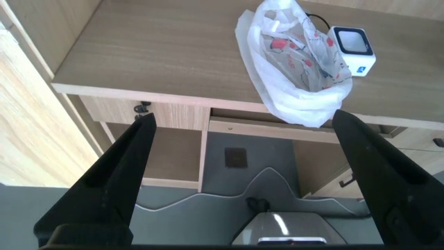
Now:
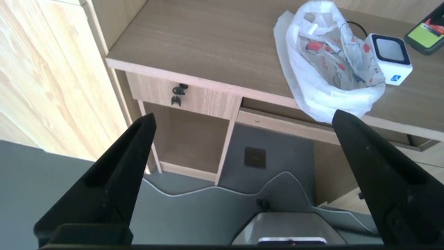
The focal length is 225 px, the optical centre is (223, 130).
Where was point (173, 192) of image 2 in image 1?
[156, 206]
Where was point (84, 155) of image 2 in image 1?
[52, 182]
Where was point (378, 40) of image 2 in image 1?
[340, 33]
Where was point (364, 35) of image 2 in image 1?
[326, 27]
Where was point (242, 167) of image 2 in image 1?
[224, 170]
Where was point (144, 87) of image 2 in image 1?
[103, 108]
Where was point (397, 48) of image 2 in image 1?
[359, 39]
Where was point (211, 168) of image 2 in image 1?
[192, 177]
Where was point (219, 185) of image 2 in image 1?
[203, 191]
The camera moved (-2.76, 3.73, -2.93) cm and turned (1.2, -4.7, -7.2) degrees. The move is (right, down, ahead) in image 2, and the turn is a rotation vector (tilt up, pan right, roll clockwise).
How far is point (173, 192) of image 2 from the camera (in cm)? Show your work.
In image 1: (156, 206)
Lens distortion: small
With the camera's turn undone = (156, 206) rotated by (-1.2, 4.7, 7.2) degrees = (166, 202)
Disparity in y = 202 − 192 = 10 px
Pixels from centre = 202 − 130 = 72 px
Depth = (focal length × move down − pixels from centre × move ahead) / disparity = (225 × 3.73 − 72 × (-2.93)) / 10 = (839.25 − (-210.96)) / 10 = 1050.21 / 10 = 105.0 cm
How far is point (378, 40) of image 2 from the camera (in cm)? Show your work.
In image 1: (340, 33)
Lens distortion: small
With the camera's turn undone = (340, 33) rotated by (-1.2, 4.7, 7.2) degrees = (375, 51)
Disparity in y = 51 − 40 = 11 px
Pixels from centre = 51 − 130 = -79 px
Depth = (focal length × move down − pixels from centre × move ahead) / disparity = (225 × 3.73 − (-79) × (-2.93)) / 11 = (839.25 − 231.47) / 11 = 607.78 / 11 = 55.3 cm
